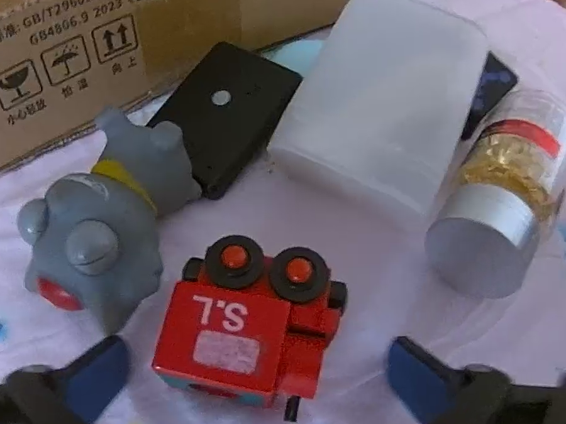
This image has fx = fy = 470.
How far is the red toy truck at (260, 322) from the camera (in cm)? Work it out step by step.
True size ≈ 5.0 cm
Opposite edges: (171, 295), (329, 344)
Apparent size = √((329 - 171)² + (344 - 295)²) = 165 px
Distance = focal length · true size / apparent size = 470 · 5.0 / 165 = 14.2 cm
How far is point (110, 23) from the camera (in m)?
0.181
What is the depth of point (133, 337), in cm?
15.8
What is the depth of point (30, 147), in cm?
20.1
